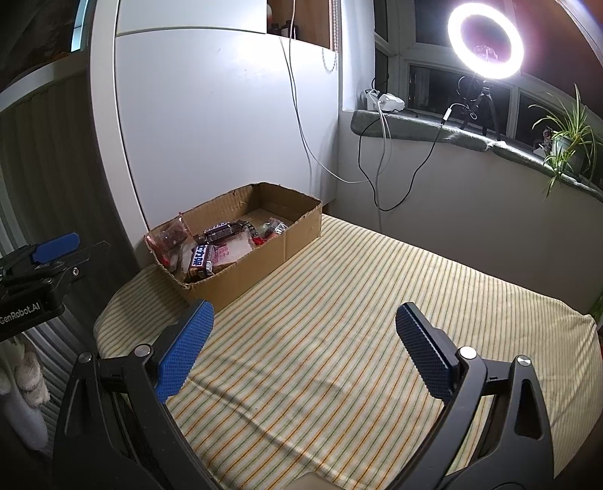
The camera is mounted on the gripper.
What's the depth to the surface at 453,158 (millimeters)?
~517 millimeters
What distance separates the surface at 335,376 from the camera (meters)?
~0.20 meters
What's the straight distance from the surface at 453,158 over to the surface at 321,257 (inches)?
~19 inches
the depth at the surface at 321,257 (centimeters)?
~36 centimeters
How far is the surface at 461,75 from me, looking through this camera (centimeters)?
~84 centimeters
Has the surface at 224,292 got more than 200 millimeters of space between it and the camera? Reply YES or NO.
YES
